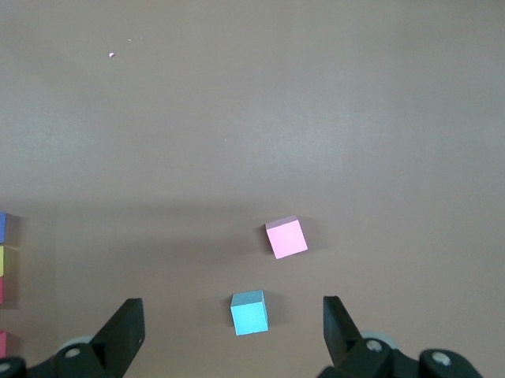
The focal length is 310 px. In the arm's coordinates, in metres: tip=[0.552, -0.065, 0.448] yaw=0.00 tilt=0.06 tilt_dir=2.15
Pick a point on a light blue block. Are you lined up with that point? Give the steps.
Light blue block: at (250, 313)
Going straight down, the gripper lands at: (253, 204)
Offset right in the image ≈ -0.007 m
Offset up in the image ≈ -0.199 m
Image right, in the arm's axes = (cos(yaw), sin(yaw)) = (cos(0.00), sin(0.00)) = (1.000, 0.000)
Image up, in the arm's axes = (-sin(yaw), cos(yaw)) = (0.000, 1.000)
Move = offset right × image right + offset up × image up = -0.007 × (1.000, 0.000) + (-0.199) × (0.000, 1.000) = (-0.007, -0.199) m
Goal = tip + move = (0.552, -0.065) + (-0.007, -0.199) = (0.545, -0.264) m
Length of the move = √((-0.007)² + (-0.199)²) = 0.199 m
Lined up (within 0.02 m)? 0.199 ≥ 0.02, so no
